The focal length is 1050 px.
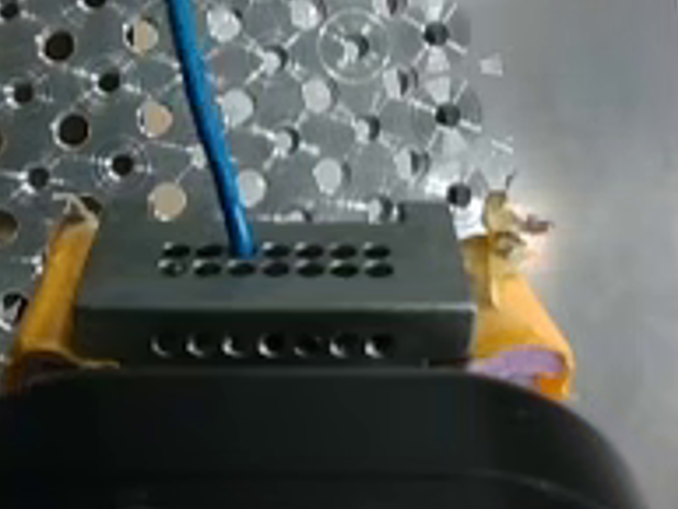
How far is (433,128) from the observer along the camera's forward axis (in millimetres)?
258

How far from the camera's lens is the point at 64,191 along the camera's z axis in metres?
0.244

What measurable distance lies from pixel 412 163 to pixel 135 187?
68 mm

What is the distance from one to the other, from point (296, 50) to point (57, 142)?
61mm

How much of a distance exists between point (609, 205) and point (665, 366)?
0.142 ft

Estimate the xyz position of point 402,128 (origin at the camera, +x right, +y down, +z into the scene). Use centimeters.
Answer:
(1.5, -3.1, 25.6)

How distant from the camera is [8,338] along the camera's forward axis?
0.801 feet

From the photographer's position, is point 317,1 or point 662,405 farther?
point 662,405

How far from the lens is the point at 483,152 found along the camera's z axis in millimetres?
260

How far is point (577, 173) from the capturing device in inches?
10.42

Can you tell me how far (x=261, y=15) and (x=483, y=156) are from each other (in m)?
0.064

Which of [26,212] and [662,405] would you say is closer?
[26,212]

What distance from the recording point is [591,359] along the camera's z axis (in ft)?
0.881

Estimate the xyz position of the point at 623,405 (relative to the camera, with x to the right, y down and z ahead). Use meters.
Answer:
(0.071, 0.038, 0.271)

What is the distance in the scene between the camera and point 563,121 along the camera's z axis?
263 millimetres

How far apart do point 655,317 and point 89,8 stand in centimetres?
15.8

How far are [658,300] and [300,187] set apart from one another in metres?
0.095

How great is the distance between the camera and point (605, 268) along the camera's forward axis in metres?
0.268

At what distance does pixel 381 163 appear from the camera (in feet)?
0.840

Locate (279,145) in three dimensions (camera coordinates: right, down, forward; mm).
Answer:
(-14, -26, 252)
